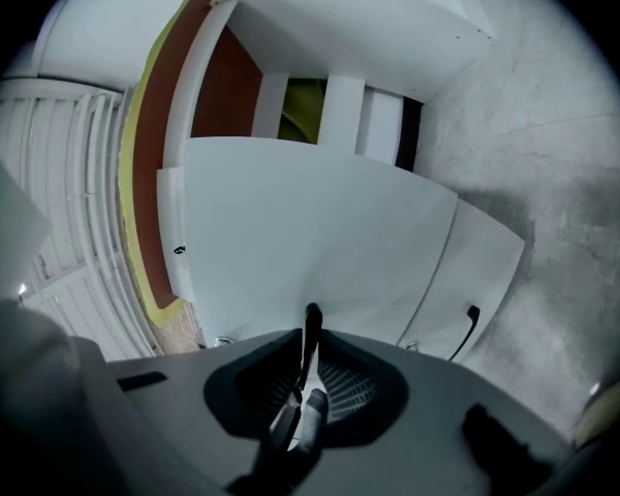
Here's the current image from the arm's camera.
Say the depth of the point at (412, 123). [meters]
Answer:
Around 0.522 meters.
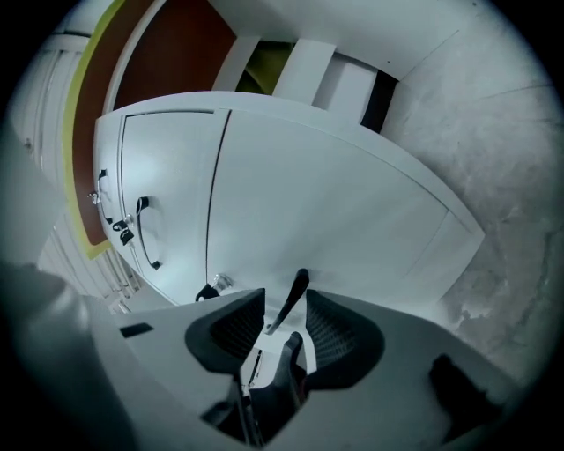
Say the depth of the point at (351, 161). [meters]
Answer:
Around 0.068 meters.
